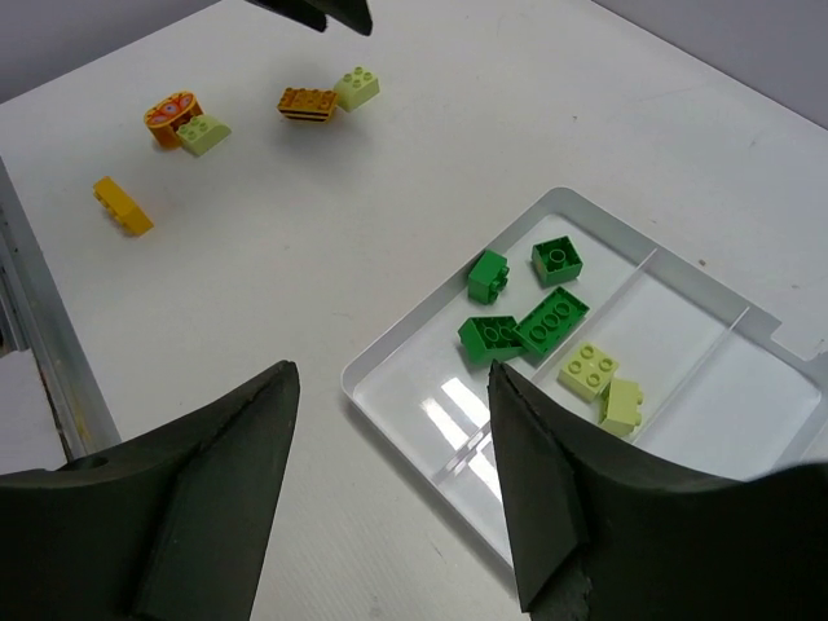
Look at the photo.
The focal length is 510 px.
Input: Which of the pale yellow-green lego near (588, 371) or the dark green lego near (556, 259) sits with a smaller gap to the image's lower border?
Output: The pale yellow-green lego
Input: From the camera's view, which way, right or left, would the gripper need to slide to meet the green brick near (559, 313)?
Output: Right
